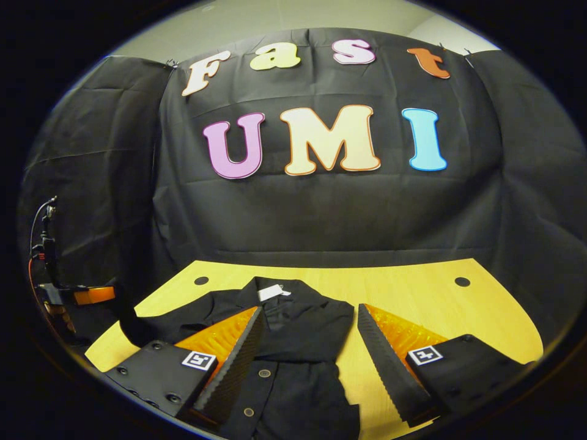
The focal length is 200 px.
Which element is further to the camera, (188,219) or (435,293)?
(188,219)

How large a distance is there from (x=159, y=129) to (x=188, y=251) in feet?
2.541

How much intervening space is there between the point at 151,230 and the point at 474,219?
5.269ft

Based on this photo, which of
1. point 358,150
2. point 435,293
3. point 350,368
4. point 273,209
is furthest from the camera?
point 273,209

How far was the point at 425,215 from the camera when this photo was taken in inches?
27.45

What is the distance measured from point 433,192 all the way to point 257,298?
773mm

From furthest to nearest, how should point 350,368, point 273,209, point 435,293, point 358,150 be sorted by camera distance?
point 273,209, point 358,150, point 435,293, point 350,368

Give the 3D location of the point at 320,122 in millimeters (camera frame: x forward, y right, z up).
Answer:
(688, 97, 428)

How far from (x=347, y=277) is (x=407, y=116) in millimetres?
726

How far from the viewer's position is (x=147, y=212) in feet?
2.835

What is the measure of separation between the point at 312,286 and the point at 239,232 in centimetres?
47.9

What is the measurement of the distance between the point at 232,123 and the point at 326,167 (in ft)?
1.544

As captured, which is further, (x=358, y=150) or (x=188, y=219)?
(x=188, y=219)

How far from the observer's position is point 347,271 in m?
0.605

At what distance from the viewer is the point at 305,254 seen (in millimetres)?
856

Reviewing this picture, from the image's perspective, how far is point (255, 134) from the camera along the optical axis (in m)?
0.758

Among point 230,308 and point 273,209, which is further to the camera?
point 273,209

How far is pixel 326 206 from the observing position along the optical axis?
0.779 metres

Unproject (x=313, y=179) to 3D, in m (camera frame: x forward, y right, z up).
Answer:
(0.758, 0.077, 0.179)

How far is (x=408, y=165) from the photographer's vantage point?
0.657 meters

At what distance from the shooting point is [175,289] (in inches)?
21.44

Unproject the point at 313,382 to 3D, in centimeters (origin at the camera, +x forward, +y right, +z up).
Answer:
(21.7, 2.7, -29.0)

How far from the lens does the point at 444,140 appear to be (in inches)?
23.13
